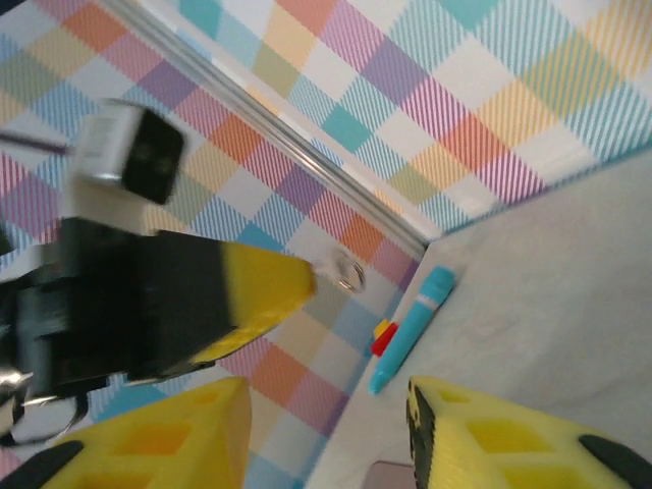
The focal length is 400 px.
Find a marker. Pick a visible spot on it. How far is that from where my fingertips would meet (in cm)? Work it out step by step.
Where the fingertips would meet: at (327, 396), depth ≈ 9.3 cm
Marker: at (413, 326), depth ≈ 64.4 cm
Forward = object depth − fingertip depth = 64.4 − 9.3 = 55.1 cm
Right of the fingertips ≈ 14.6 cm
Down from the fingertips ≈ 9.5 cm
Straight-line distance = √(forward² + right² + down²) = √(55.1² + 14.6² + 9.5²) = 57.8 cm
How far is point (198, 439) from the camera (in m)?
0.065
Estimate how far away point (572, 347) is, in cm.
39.5
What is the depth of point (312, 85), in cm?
74.8
